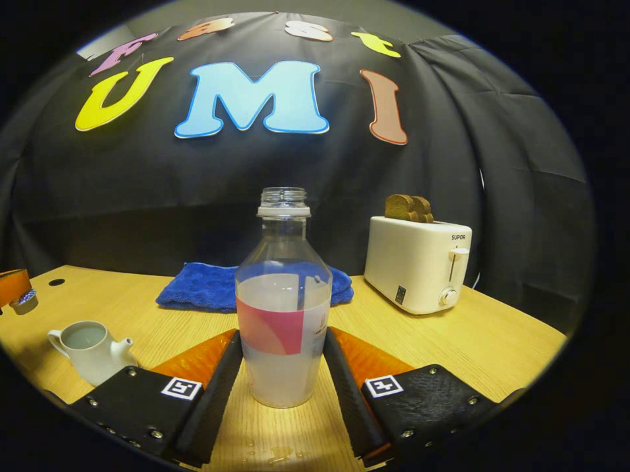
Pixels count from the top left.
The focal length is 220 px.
Please compare the surface at (132,187) and the surface at (404,341) and say which is nearer to the camera. Use a full sentence. -> Of the surface at (132,187) and the surface at (404,341), nearest the camera position is the surface at (404,341).
Please compare the toaster at (417,261) and the surface at (212,160) and say which is nearer to the camera. Use a full sentence. -> Of the toaster at (417,261) and the surface at (212,160), nearest the camera position is the toaster at (417,261).
Please compare the blue towel at (201,285) and the surface at (193,370) and say which is nearer to the camera. Use a full sentence. -> Of the blue towel at (201,285) and the surface at (193,370), nearest the camera position is the surface at (193,370).
